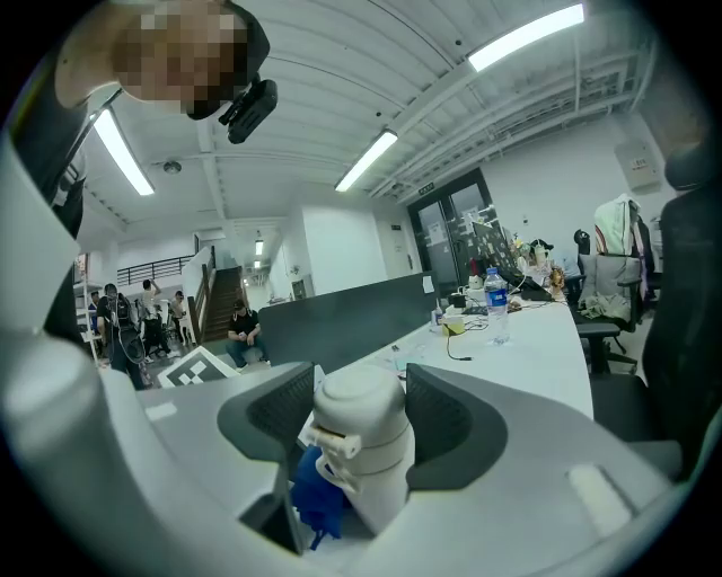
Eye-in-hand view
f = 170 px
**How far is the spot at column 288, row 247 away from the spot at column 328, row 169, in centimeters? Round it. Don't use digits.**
one hundred eighty centimetres

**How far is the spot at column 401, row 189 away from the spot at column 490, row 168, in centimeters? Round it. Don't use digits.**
one hundred eighty-three centimetres

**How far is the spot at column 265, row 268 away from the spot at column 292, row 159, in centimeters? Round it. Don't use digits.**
four hundred forty centimetres

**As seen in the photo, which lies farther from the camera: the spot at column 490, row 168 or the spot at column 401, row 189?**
the spot at column 401, row 189

